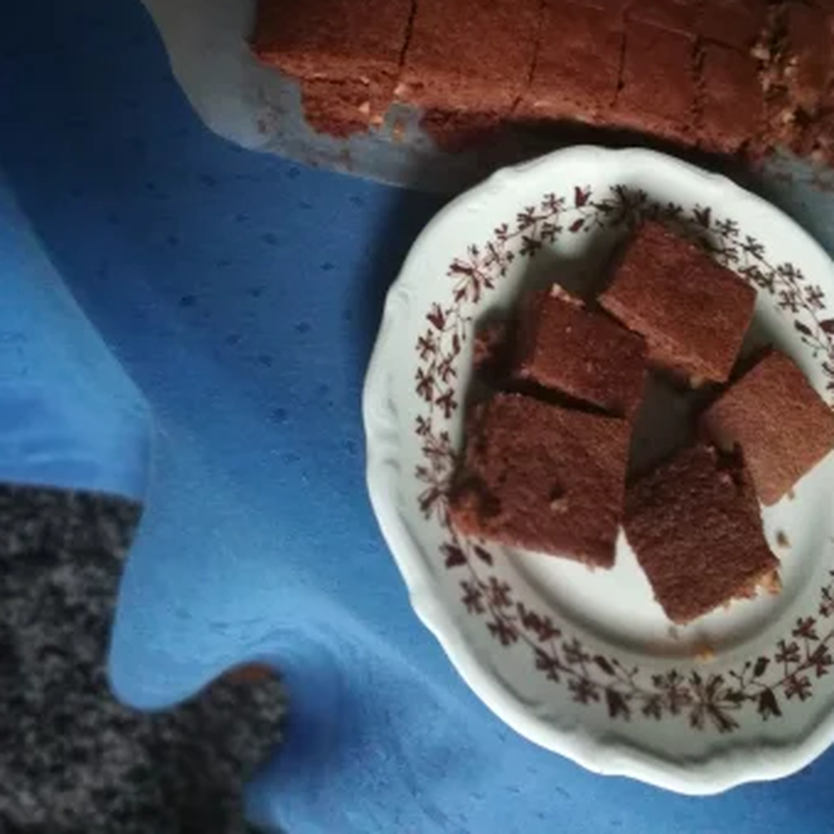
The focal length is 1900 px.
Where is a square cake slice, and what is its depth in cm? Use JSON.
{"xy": [699, 532], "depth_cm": 56.7}
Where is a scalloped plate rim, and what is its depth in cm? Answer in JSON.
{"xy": [429, 579], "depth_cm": 53.8}
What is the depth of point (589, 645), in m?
0.553
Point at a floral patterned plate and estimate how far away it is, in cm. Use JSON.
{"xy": [616, 621], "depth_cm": 56.3}
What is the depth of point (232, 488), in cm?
56.6
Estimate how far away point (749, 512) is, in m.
0.573
